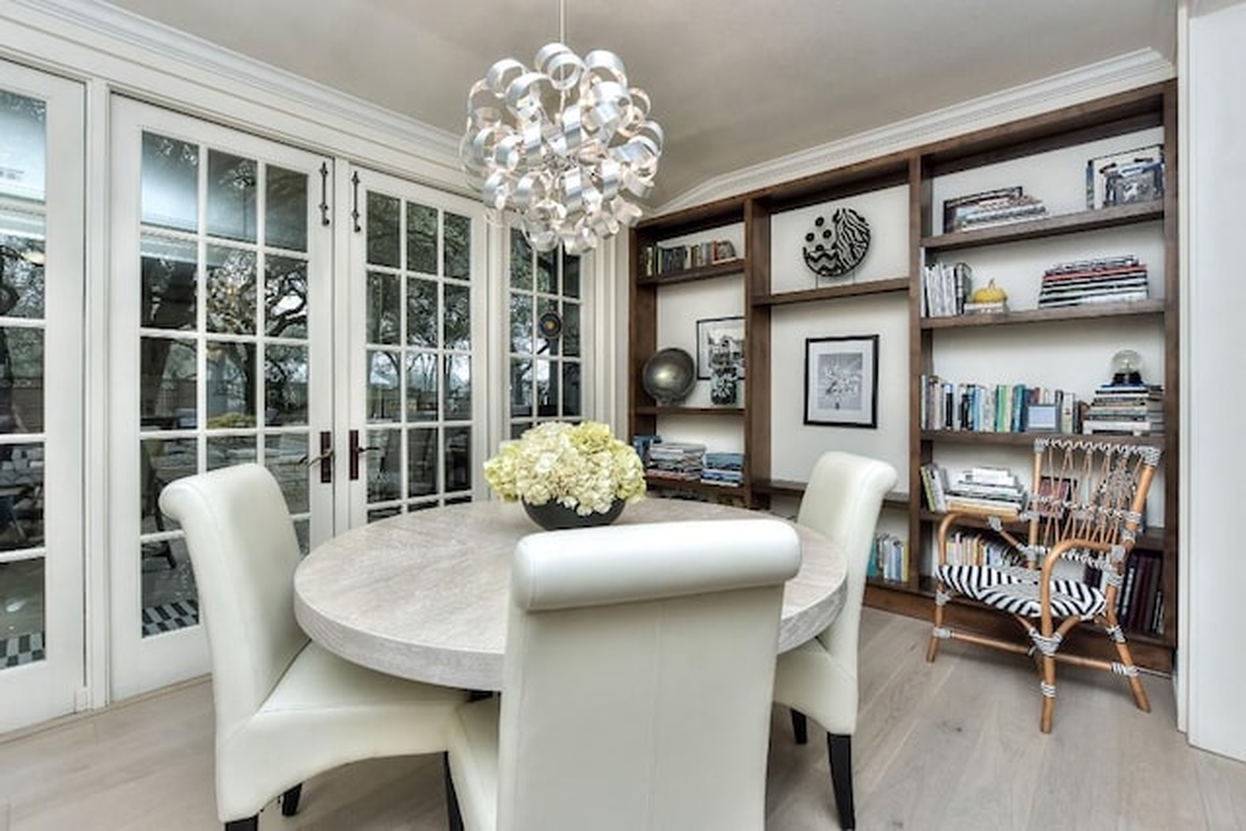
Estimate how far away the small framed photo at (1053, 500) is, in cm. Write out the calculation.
Opposite edges: (1028, 504), (1075, 504)
Real span ≈ 19.8 cm
Span in the image = 1075 - 1028 = 47 px
Focal length ≈ 590 px
Distance = focal length · real span / span in the image = 590 · 19.8 / 47 = 248.6 cm
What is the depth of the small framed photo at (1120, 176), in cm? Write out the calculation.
Opposite edges: (1085, 183), (1164, 170)
Real span ≈ 33.4 cm
Span in the image = √((1164 - 1085)² + (183 - 170)²) = 80 px
Distance = focal length · real span / span in the image = 590 · 33.4 / 80 = 246.3 cm
